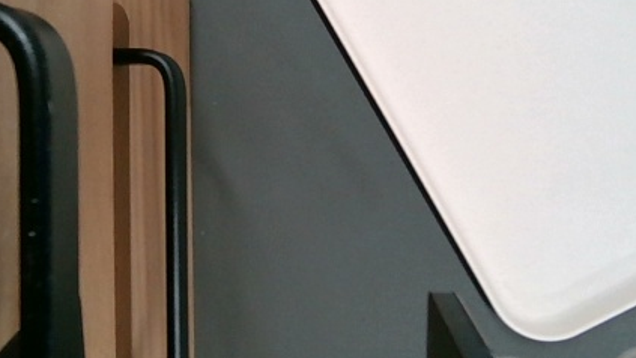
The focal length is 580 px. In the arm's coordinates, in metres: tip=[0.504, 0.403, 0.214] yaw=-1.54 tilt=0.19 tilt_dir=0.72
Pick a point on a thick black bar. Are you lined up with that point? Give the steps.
Thick black bar: at (45, 193)
Spot straight below the gripper: (317, 191)
Offset right in the image ≈ -0.033 m
Offset up in the image ≈ 0.036 m
Image right, in the arm's axes = (cos(yaw), sin(yaw)) = (cos(-1.54), sin(-1.54)) = (0.031, -1.000)
Image up, in the arm's axes = (-sin(yaw), cos(yaw)) = (1.000, 0.031)
Move = offset right × image right + offset up × image up = -0.033 × (0.031, -1.000) + 0.036 × (1.000, 0.031) = (0.035, 0.034) m
New position = tip + move = (0.504, 0.403) + (0.035, 0.034) = (0.539, 0.437) m
Distance to move = √(0.035² + 0.034²) = 0.049 m
Lined up (within 0.02 m)? 0.049 ≥ 0.02, so no
